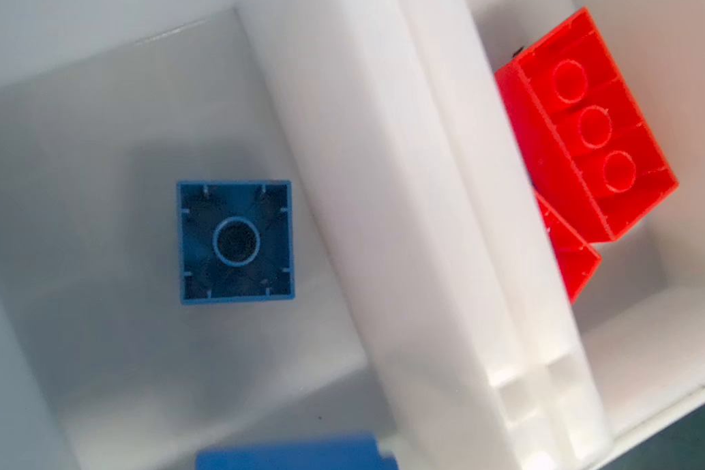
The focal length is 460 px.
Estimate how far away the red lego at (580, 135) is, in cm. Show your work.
Real size ≈ 6.6 cm
Edges: (533, 45), (629, 228)
Size in the image = √((629 − 533)² + (228 − 45)²) = 207 px
Distance from the camera = focal length × real size ÷ size in the image = 460 × 6.6 ÷ 207 = 14.7 cm
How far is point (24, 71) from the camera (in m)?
0.134
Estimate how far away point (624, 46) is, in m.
0.163
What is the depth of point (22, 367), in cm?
13.6
